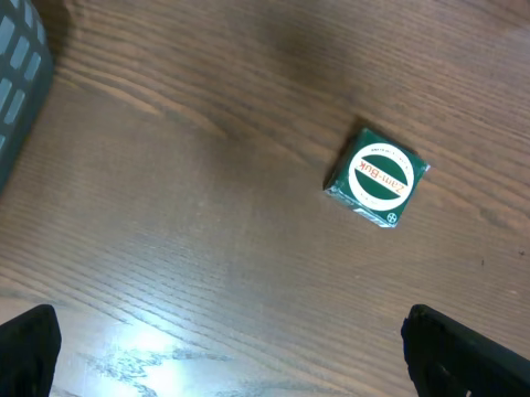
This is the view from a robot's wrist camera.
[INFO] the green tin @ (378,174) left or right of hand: Right
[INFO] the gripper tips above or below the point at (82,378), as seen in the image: Above
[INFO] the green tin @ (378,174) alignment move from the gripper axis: Right: 125 mm, down: 40 mm
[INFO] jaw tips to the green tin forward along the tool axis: 205 mm
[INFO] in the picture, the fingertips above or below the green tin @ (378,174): Below
